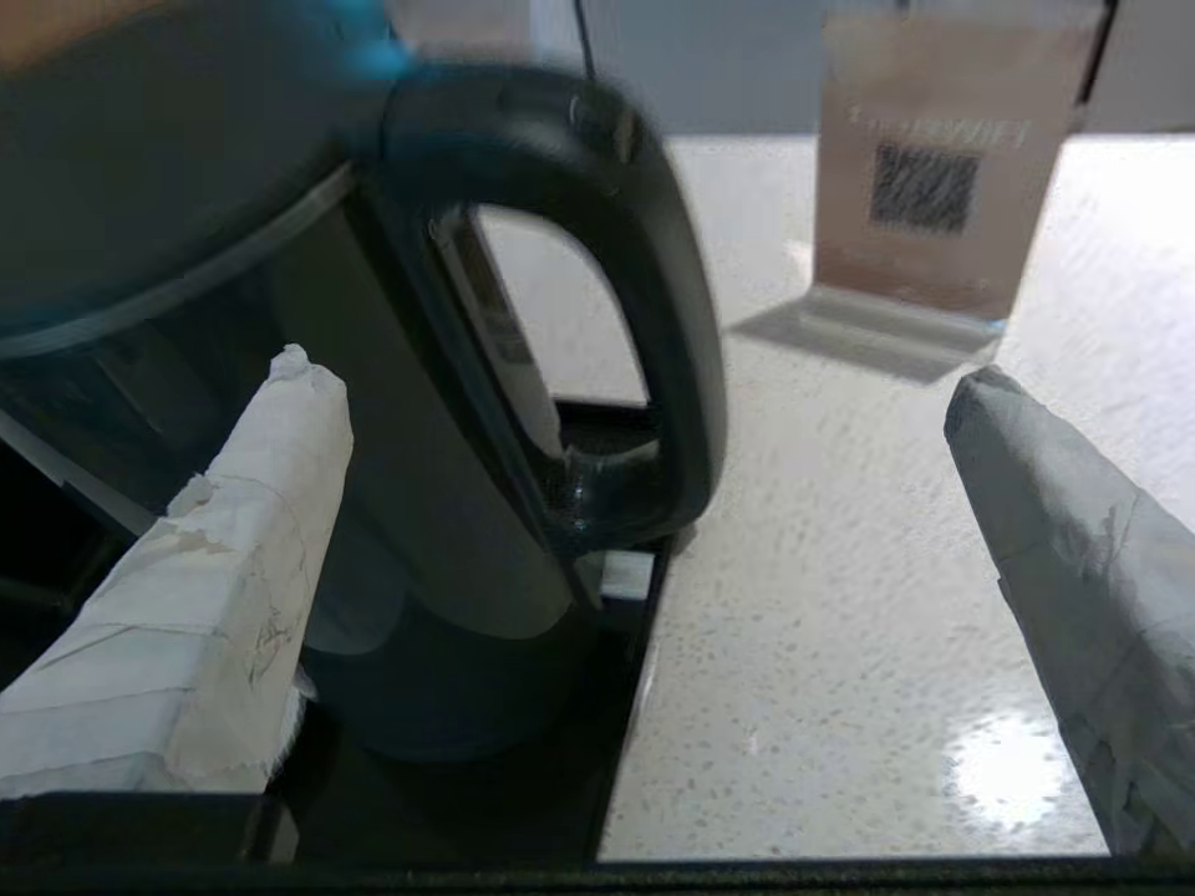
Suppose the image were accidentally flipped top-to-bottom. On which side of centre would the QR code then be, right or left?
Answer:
right
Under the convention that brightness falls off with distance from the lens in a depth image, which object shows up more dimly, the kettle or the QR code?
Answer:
the QR code
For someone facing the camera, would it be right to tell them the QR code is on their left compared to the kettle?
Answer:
yes
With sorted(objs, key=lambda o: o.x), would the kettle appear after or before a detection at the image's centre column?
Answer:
before
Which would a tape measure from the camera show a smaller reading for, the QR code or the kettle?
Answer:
the kettle
